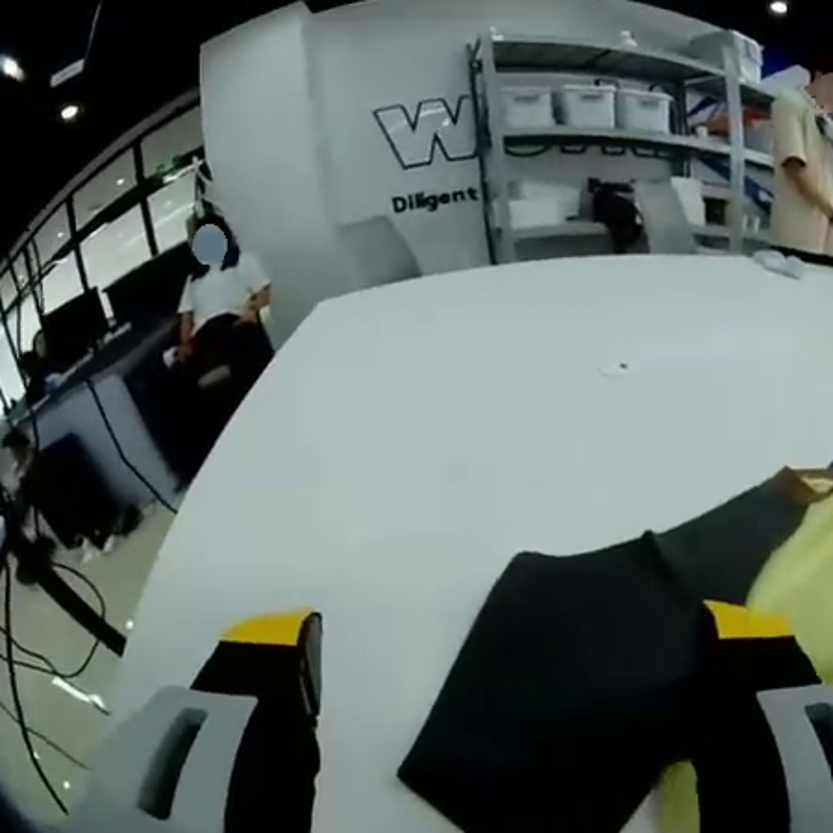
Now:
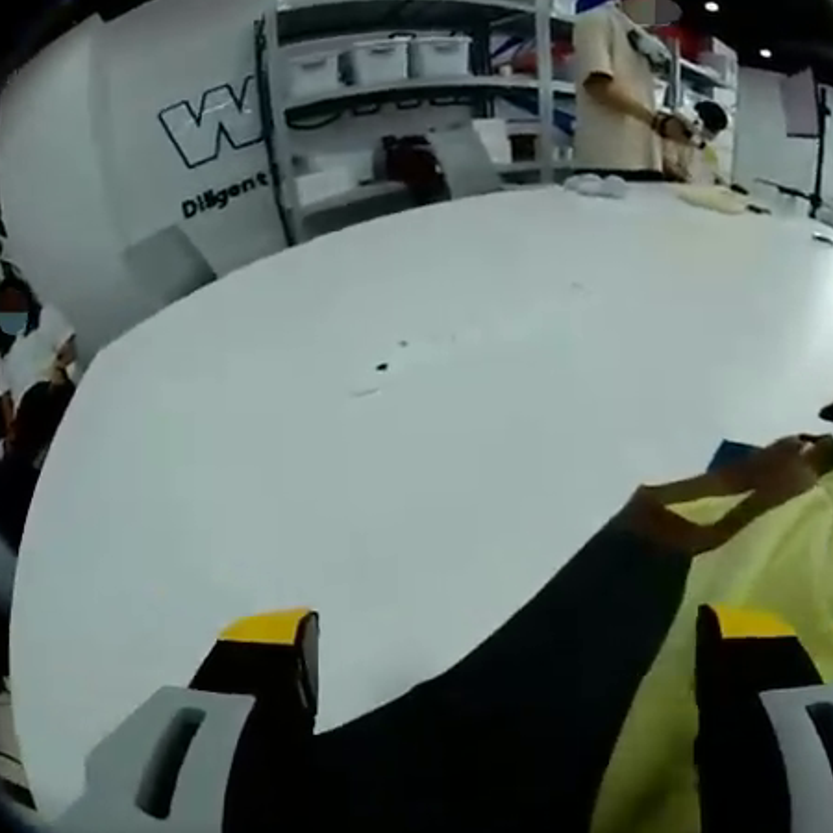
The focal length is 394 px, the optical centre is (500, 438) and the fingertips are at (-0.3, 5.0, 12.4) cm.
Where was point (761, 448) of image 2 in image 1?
out of view
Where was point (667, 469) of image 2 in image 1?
[800, 462]
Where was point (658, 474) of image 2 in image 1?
[795, 464]
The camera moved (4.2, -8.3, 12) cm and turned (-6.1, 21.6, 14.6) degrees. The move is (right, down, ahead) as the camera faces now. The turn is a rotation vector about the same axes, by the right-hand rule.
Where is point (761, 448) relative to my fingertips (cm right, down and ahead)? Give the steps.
In image 1: out of view, so can't triangulate
Estimated depth ≈ 19.8 cm
Right of the camera ≈ 15.6 cm
Down from the camera ≈ 0.6 cm
Offset = (right, down, depth) - fingertips = (15.6, 0.6, 19.8) - (-0.3, 5.0, 12.4) = (15.9, -4.4, 7.4) cm
If I closed now, would that point be between the fingertips? no
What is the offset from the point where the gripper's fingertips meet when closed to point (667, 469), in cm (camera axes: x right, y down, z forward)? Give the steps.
In image 1: (800, 462)
Lens distortion: too large to triangulate
Estimated depth ≈ 21.2 cm
Right of the camera ≈ 9.6 cm
Down from the camera ≈ 1.8 cm
Offset = (right, down, depth) - fingertips = (9.6, 1.8, 21.2) - (-0.3, 5.0, 12.4) = (9.9, -3.2, 8.8) cm
If I closed now, would that point be between the fingertips? no
